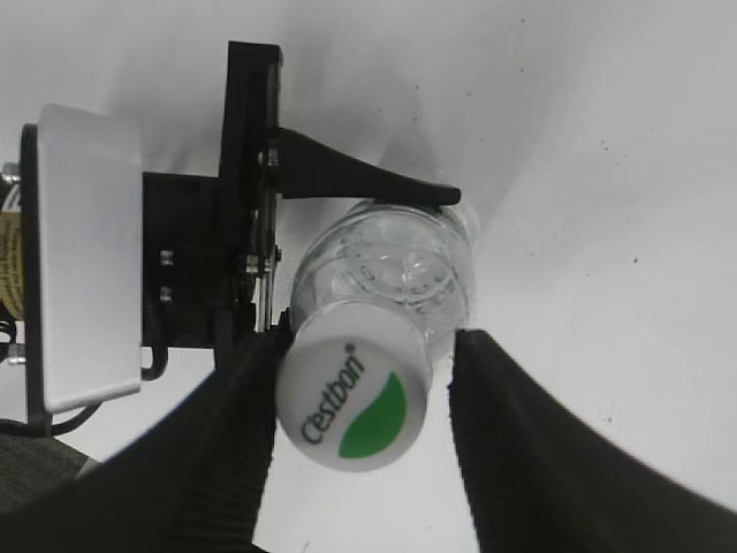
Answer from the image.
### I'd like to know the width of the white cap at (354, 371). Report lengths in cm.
Around 3.1 cm, I'd say.

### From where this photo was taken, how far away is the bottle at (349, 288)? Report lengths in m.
I'd say 0.166 m.

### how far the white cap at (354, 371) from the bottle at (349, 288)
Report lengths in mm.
Approximately 55 mm.

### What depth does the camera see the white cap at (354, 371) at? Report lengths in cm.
Roughly 11.3 cm from the viewpoint.

